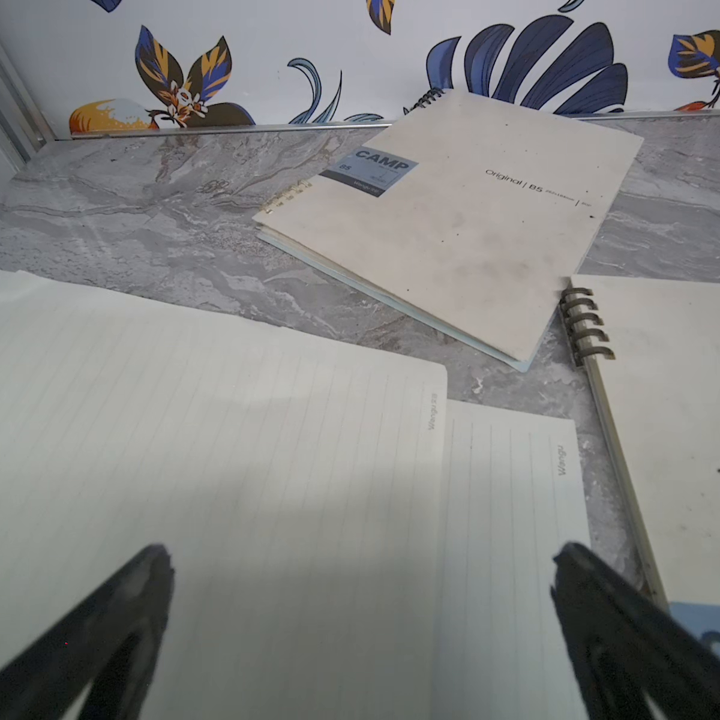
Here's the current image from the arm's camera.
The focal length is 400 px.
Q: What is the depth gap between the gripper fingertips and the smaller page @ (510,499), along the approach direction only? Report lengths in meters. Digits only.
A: 0.052
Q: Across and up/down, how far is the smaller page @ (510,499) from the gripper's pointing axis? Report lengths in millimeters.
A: right: 56 / down: 34
